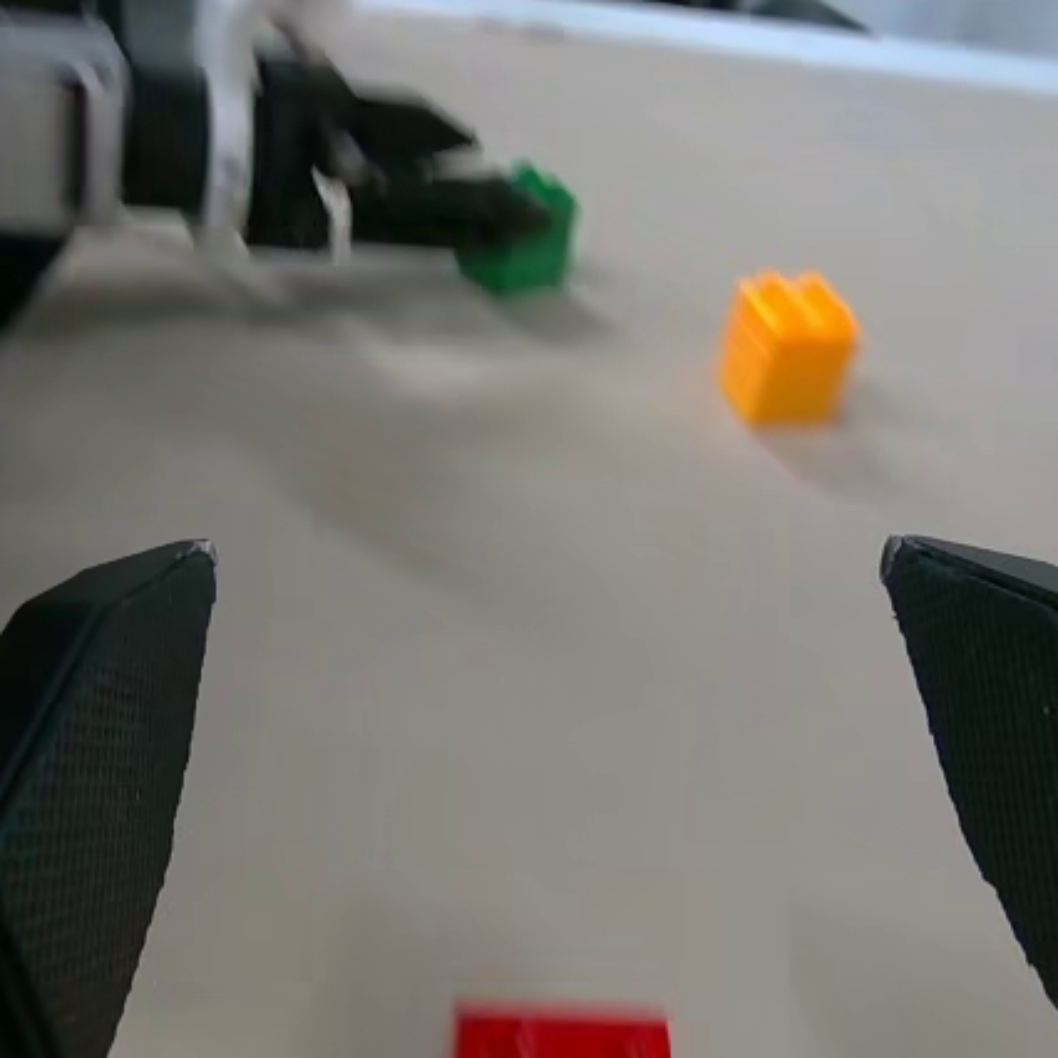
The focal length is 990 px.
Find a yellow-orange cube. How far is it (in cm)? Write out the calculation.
Location: (795, 329)
Edge pixels: (788, 279), (788, 423)
Apparent span = 423 - 279 = 144 px
Actual span ≈ 5.0 cm
Distance from the camera = focal length · actual span / apparent span = 990 · 5.0 / 144 = 34.4 cm
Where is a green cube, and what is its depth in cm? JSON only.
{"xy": [535, 264], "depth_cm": 39.6}
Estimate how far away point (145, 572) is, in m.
0.09
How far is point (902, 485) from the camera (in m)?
0.33
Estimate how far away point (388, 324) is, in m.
0.37
